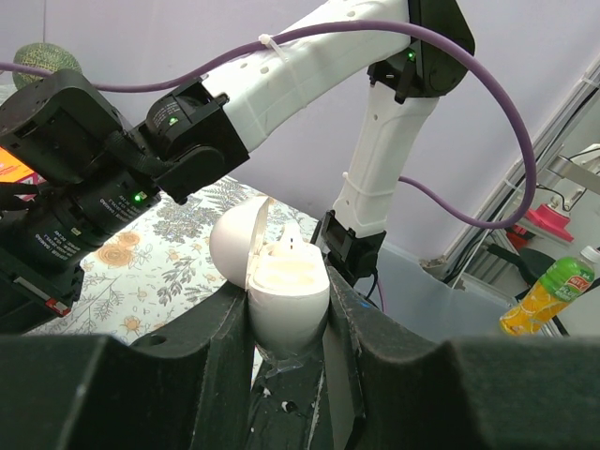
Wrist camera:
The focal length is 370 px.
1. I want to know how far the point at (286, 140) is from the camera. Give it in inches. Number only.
31.3
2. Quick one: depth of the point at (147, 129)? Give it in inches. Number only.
11.9
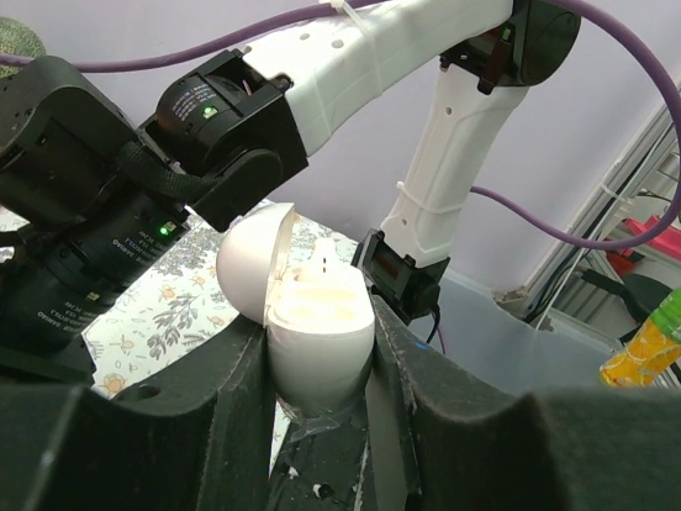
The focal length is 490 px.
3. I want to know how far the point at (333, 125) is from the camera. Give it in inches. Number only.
11.7
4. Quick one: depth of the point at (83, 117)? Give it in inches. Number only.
8.2
